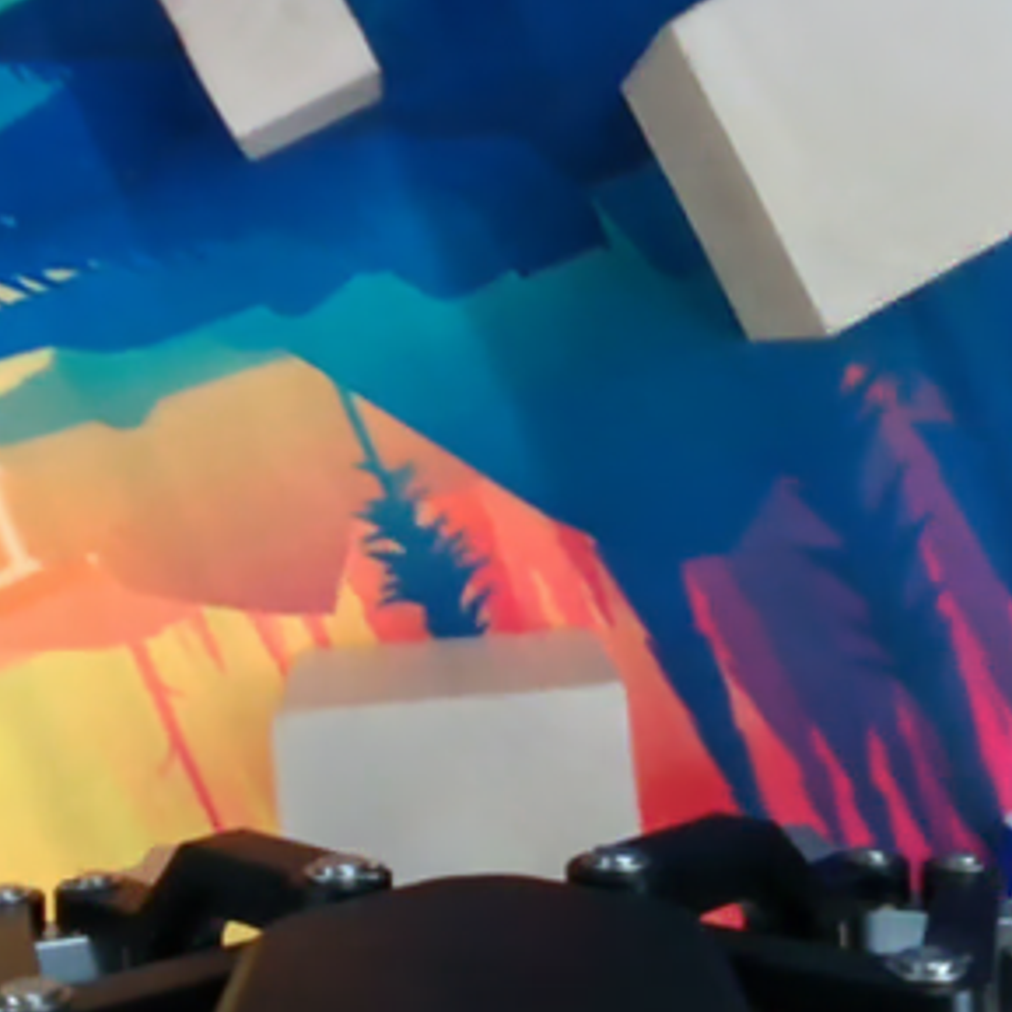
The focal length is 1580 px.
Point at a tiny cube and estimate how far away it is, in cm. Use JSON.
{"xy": [253, 8], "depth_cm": 28.4}
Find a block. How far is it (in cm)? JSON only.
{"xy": [877, 113], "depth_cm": 25.8}
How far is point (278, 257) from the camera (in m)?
0.315
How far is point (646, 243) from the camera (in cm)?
31.8
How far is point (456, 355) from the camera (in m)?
0.317
